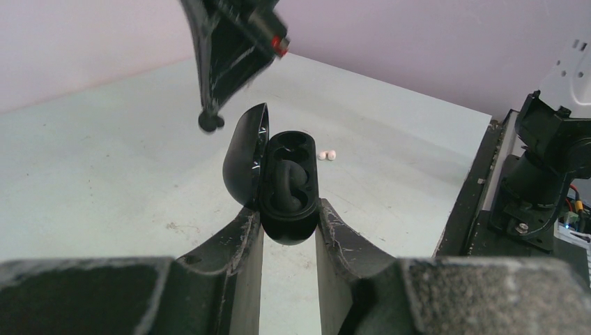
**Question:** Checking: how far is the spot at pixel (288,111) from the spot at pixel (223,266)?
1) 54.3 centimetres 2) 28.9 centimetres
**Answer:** 1

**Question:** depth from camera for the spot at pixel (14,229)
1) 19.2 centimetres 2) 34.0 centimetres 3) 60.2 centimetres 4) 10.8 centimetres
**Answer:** 2

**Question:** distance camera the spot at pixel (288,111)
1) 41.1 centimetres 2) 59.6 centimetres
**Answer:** 2

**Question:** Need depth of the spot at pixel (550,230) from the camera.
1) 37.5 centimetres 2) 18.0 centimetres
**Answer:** 1

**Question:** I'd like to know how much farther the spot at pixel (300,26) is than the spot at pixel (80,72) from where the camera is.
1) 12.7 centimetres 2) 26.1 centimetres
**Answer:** 2

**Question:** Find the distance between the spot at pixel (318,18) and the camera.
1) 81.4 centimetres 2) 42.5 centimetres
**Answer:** 1

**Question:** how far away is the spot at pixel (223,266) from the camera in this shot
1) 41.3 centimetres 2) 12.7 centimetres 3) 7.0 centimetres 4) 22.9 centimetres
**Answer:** 3

